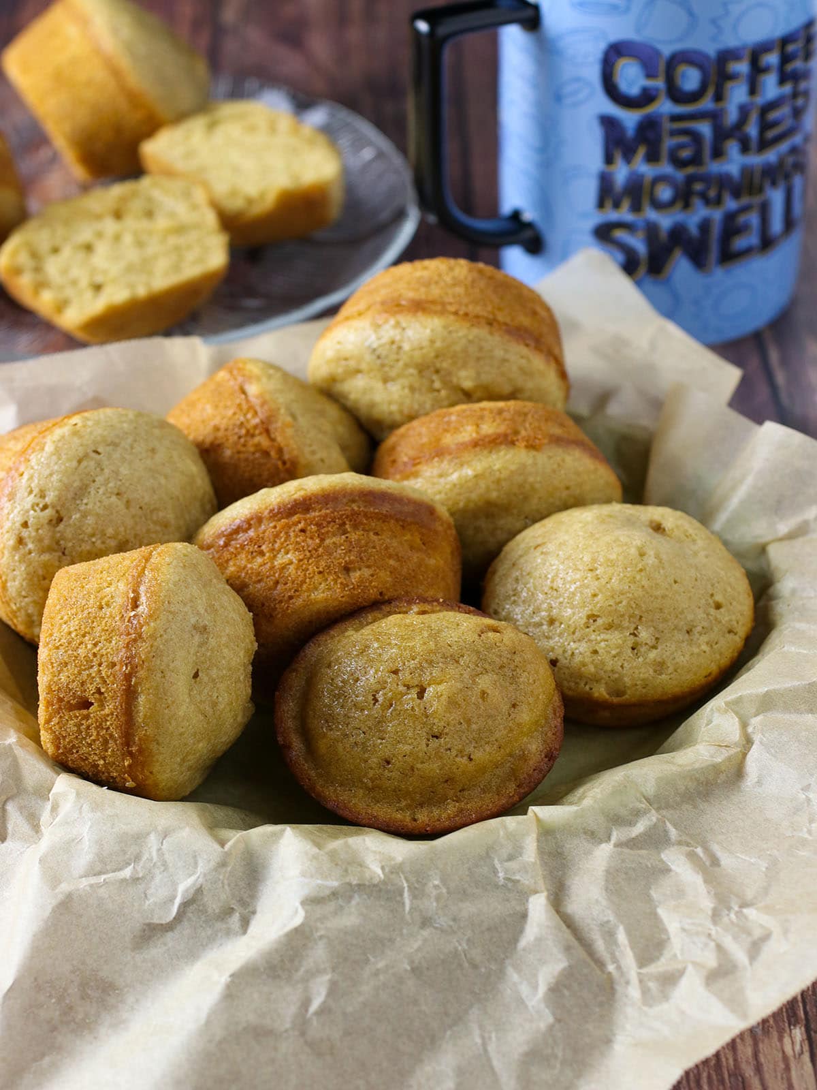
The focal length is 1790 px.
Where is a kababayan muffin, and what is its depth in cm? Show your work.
Pixel: (419, 717)
Edge pixels: (276, 719), (561, 717)
Apparent size = sqrt((561 - 276)^2 + (719 - 717)^2) = 285 px
Actual size: about 6.9 cm
Distance = focal length * actual size / apparent size = 1790 * 6.9 / 285 = 43.3 cm
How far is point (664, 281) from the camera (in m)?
0.62
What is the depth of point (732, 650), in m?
0.46
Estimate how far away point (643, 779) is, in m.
0.43
